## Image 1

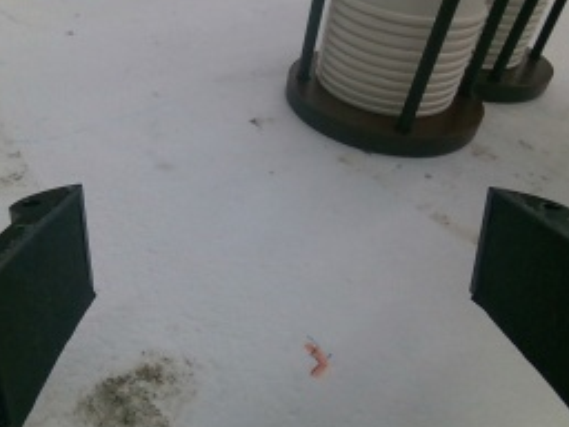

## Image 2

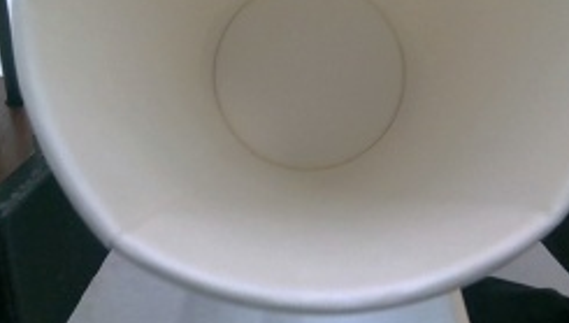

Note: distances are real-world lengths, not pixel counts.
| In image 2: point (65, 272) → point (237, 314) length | 123 mm |
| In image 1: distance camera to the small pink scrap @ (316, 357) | 148 mm |
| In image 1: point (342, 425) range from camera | 133 mm |
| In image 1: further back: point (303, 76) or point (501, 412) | point (303, 76) |
